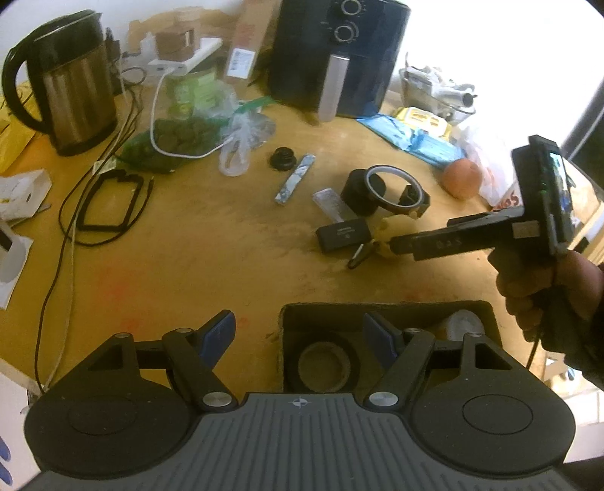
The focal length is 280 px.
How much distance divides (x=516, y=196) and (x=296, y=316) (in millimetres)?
364

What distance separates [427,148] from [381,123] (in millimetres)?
113

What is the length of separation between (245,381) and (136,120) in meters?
0.516

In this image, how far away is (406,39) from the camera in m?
0.615

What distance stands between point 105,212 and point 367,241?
369 mm

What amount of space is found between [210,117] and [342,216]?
11.33 inches

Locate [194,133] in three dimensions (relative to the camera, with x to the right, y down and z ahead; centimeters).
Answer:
(-16.3, -18.5, 38.8)

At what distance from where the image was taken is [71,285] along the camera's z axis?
26.3 centimetres

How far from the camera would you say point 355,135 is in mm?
516

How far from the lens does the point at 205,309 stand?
0.947 feet

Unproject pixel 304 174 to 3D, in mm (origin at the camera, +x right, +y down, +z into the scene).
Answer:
(9, -120, 425)

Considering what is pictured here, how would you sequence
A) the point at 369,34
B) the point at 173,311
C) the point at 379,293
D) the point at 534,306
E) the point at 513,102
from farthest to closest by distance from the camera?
the point at 513,102
the point at 369,34
the point at 379,293
the point at 173,311
the point at 534,306

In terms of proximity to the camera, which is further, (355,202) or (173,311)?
(355,202)

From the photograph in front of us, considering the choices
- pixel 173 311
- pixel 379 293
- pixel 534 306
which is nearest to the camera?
pixel 534 306

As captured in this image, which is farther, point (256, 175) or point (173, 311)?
point (256, 175)

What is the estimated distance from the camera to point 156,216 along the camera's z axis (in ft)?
1.114

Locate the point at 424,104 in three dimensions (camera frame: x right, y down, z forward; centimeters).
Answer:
(29.5, -34.9, 54.9)

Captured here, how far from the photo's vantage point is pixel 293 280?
0.326 meters

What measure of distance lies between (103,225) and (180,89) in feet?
0.904

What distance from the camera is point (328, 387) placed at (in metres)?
0.261

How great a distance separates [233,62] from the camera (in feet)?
1.394

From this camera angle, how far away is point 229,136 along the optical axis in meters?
0.418
